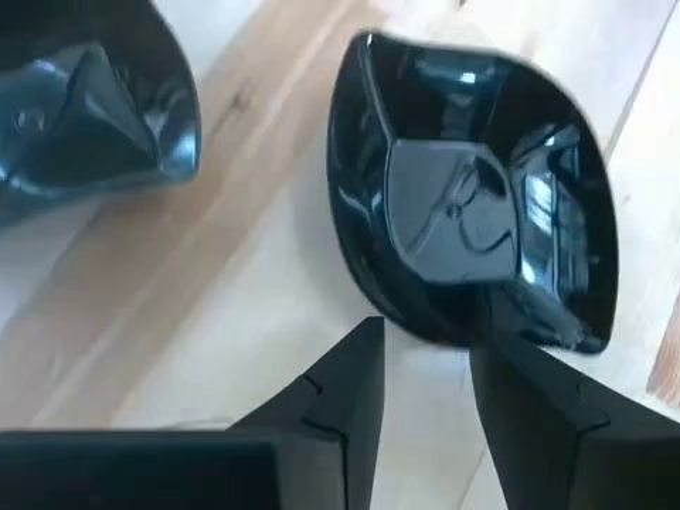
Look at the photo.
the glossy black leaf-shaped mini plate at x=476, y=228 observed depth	4.6 in
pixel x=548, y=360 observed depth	3.1 in
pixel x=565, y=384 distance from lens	2.7 in
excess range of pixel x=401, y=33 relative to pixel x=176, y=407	1.3 in
